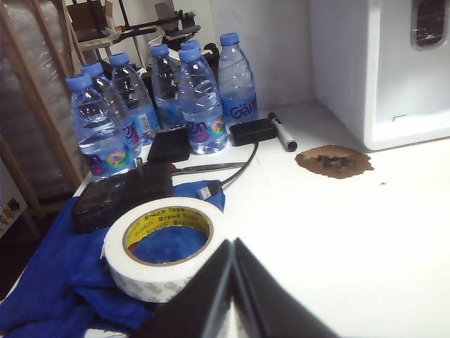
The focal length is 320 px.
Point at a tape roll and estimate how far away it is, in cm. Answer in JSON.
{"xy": [149, 282], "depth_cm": 25.3}
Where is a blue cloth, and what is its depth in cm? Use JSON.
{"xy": [66, 295], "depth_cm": 29.9}
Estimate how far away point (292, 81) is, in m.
0.641
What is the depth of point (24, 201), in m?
1.731
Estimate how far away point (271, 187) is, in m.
0.418
